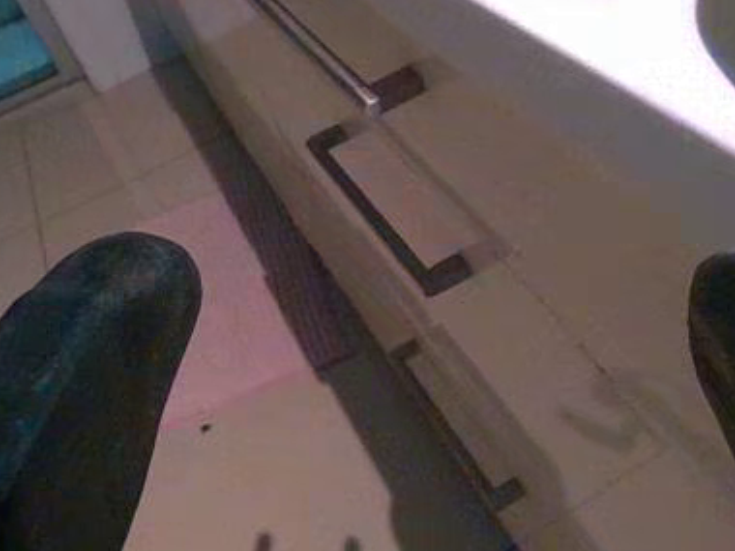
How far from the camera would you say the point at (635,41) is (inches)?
7.4 in
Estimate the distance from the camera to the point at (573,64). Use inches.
7.5 in
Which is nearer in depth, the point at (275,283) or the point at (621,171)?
the point at (621,171)
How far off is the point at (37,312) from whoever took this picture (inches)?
3.0 in
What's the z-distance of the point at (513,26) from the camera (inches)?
8.2 in
